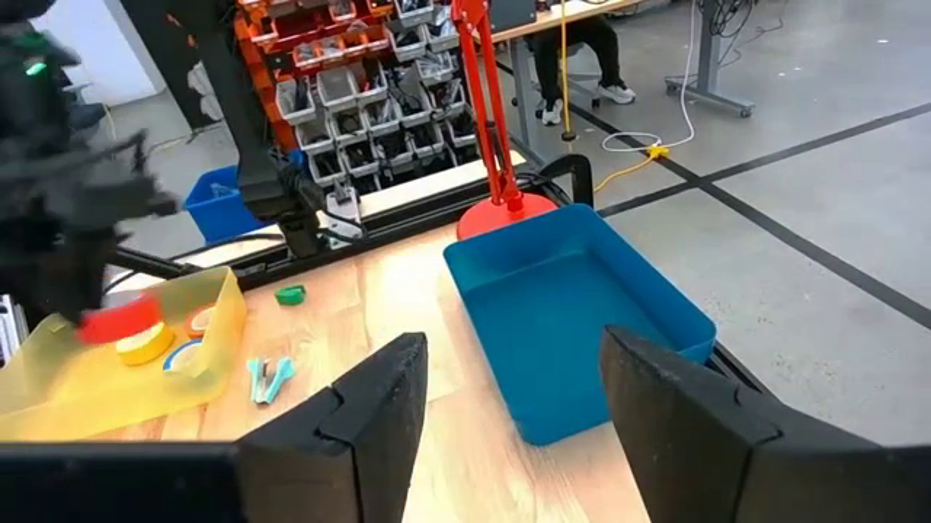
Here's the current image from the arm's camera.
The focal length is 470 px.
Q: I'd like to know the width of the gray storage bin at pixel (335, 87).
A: 6.8 inches
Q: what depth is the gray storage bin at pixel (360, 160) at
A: 95.0 inches
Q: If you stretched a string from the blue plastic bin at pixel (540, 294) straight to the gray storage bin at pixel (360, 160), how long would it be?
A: 80.1 inches
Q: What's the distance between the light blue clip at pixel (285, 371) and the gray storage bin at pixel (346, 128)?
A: 80.0 inches
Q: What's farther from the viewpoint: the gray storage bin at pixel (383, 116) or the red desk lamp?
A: The gray storage bin
